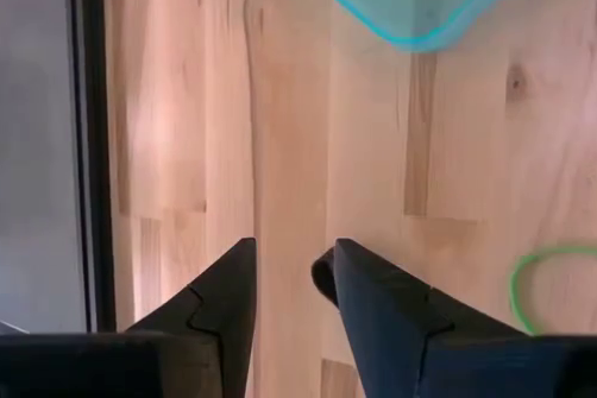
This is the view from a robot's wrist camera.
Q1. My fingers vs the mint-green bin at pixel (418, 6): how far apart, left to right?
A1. 0.069 m to the right

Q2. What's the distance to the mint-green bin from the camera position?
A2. 0.194 m

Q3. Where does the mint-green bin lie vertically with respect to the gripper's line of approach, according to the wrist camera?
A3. 0.076 m up

